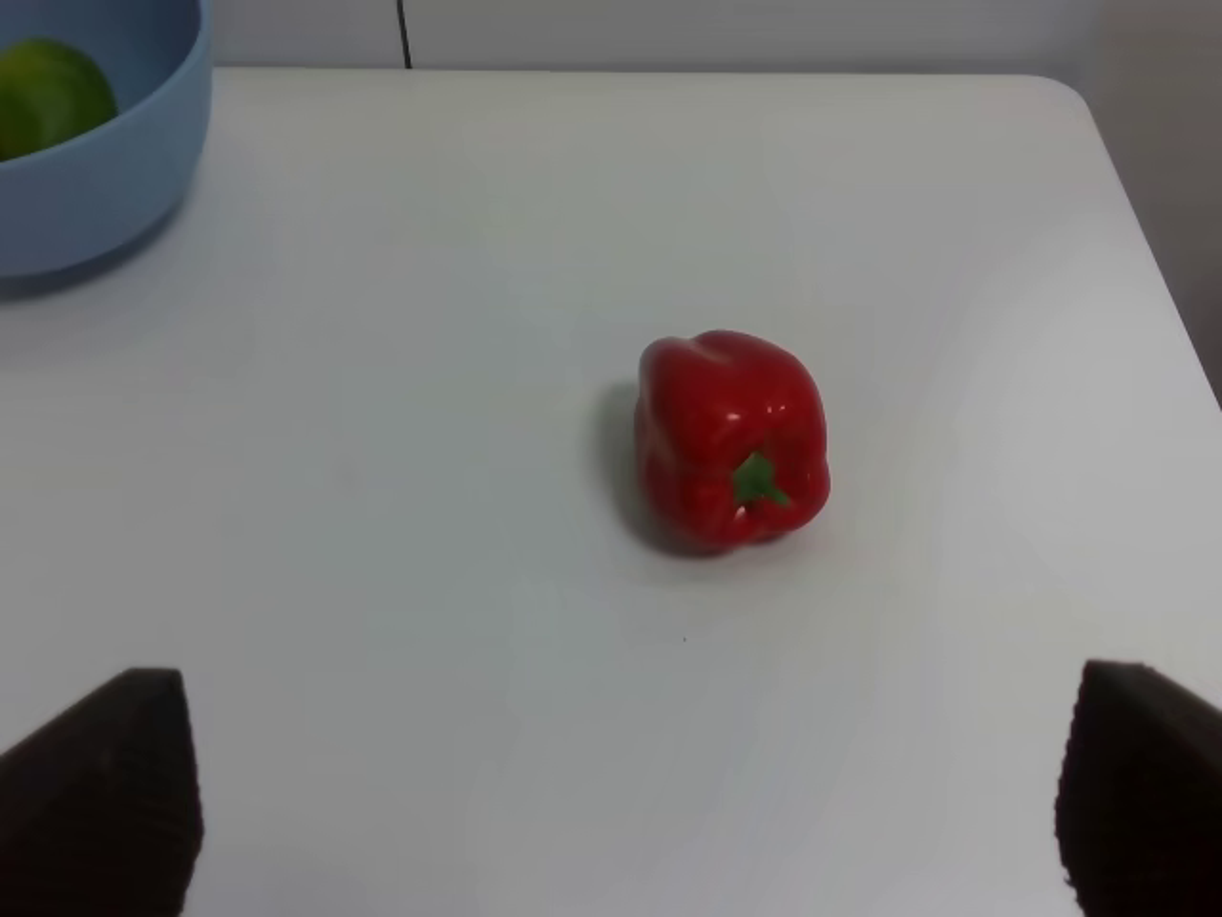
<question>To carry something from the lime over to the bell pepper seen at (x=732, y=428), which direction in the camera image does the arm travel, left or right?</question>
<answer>right</answer>
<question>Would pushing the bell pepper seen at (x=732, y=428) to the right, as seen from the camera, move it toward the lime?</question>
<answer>no</answer>
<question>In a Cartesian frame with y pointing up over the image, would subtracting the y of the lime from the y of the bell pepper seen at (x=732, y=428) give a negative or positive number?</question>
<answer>negative</answer>
